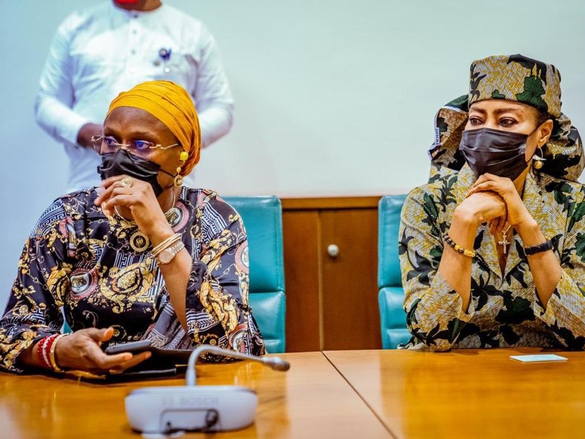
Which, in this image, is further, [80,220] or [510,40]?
[510,40]

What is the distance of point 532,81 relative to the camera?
185 cm

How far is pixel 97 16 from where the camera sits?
113 inches

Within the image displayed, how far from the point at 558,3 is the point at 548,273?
1.90 m

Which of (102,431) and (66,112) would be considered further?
(66,112)

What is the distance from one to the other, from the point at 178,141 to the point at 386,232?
0.72m

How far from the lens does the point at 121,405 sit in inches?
44.2

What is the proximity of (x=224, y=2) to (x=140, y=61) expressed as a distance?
52 cm

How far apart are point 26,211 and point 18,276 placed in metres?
1.52

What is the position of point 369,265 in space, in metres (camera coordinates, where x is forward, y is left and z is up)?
(2.52, -0.28, -0.16)

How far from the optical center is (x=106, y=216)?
5.77 feet

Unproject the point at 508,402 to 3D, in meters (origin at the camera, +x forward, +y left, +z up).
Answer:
(1.11, -0.34, -0.29)

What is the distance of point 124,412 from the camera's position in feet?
3.52

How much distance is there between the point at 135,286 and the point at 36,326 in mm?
246

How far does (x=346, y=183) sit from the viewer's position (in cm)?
309

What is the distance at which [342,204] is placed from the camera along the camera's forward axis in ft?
8.23

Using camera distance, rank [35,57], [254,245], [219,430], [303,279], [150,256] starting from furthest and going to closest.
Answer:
[35,57] → [303,279] → [254,245] → [150,256] → [219,430]

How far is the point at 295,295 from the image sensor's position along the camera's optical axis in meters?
2.47

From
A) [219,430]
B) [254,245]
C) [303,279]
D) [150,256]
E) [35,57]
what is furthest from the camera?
[35,57]

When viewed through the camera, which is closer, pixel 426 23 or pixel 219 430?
pixel 219 430

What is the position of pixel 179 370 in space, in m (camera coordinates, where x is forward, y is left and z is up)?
(1.38, 0.22, -0.29)

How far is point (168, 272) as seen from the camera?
1.66m

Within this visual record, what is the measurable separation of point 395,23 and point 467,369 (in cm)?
209
